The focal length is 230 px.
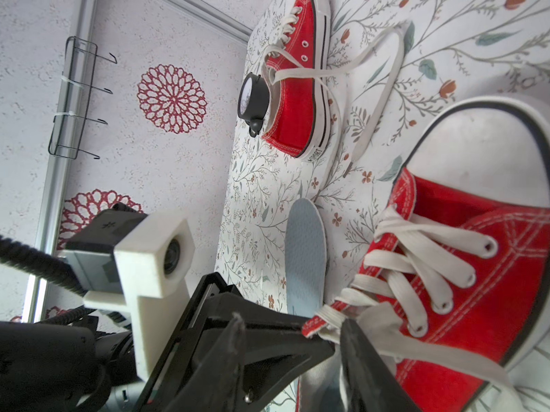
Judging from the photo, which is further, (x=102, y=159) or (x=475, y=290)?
(x=102, y=159)

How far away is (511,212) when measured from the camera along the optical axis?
0.093 m

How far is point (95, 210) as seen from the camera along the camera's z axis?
0.602 m

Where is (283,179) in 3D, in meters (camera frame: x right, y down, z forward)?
(0.015, -0.041, 0.370)

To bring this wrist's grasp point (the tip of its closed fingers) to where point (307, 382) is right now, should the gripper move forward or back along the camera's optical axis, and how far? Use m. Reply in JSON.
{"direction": "forward", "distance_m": 0.056}

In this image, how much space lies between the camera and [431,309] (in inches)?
4.18

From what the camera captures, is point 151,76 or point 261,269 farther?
point 151,76

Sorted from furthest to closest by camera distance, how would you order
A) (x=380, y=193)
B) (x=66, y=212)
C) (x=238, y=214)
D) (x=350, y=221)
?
1. (x=66, y=212)
2. (x=238, y=214)
3. (x=350, y=221)
4. (x=380, y=193)

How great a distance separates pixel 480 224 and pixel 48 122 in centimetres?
76.0

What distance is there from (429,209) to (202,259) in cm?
69.1

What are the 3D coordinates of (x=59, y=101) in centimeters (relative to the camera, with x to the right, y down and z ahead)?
(-46.6, -21.2, 53.6)

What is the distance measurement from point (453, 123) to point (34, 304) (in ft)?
2.593

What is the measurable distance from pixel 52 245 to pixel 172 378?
609 mm

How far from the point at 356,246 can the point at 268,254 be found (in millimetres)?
189

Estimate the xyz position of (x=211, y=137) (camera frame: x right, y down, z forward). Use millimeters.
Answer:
(-184, -190, 702)

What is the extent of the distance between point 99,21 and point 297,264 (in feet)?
2.309

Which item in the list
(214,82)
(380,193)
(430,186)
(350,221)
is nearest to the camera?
(430,186)

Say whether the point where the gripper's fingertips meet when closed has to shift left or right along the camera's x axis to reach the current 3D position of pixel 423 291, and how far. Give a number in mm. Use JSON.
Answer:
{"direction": "right", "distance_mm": 65}

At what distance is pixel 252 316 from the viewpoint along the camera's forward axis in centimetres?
14.5

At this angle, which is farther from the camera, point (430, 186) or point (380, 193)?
point (380, 193)

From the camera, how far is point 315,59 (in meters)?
0.279

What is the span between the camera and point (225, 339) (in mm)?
83

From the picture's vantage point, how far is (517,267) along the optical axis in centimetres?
9.1

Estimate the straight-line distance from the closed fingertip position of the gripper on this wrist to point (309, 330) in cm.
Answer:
4.1

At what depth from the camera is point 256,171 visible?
47.8 cm

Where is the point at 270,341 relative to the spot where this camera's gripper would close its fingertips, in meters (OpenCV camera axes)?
(-0.010, 0.024, 0.039)

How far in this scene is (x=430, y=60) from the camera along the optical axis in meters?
0.171
